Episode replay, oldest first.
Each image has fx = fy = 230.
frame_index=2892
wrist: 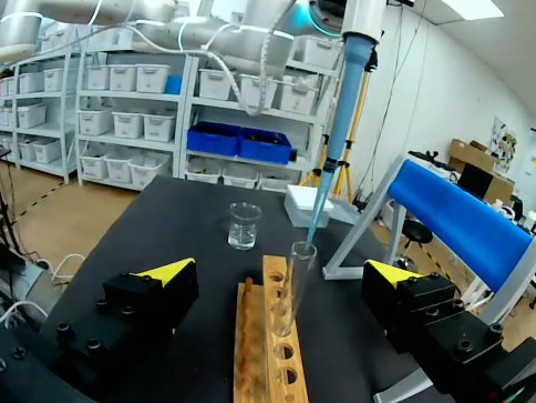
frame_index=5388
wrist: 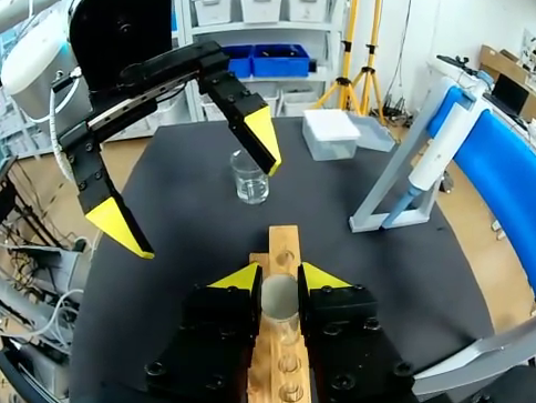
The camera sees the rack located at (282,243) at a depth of 27.2 centimetres.
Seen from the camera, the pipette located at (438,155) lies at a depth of 18.3 centimetres.
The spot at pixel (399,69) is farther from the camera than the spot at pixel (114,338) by 165.5 centimetres.
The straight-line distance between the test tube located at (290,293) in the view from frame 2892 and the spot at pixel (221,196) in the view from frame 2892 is 53.3 centimetres.
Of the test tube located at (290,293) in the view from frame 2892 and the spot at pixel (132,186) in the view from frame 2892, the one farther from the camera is the spot at pixel (132,186) in the view from frame 2892.
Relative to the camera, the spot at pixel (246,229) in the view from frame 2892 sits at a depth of 46.5 centimetres.
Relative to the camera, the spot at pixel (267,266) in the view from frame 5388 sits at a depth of 32.9 centimetres.
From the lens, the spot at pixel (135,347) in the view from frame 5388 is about 25.1 centimetres away.
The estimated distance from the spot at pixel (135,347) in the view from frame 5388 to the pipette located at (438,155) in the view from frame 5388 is 44.8 centimetres.
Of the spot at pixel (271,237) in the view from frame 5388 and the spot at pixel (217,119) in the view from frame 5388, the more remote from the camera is the spot at pixel (217,119) in the view from frame 5388.
